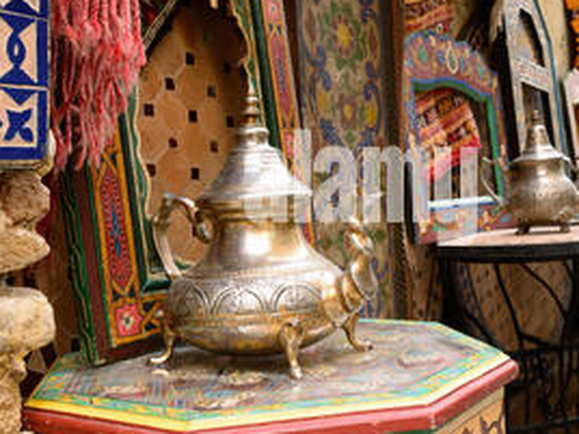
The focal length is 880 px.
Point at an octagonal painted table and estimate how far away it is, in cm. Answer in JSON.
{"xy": [284, 428], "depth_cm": 71.9}
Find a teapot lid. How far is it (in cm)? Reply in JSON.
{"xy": [251, 169], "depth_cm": 89.6}
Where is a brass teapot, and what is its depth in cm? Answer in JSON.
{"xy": [258, 262], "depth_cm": 86.7}
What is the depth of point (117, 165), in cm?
97.2
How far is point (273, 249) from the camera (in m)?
0.883
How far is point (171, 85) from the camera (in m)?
1.118
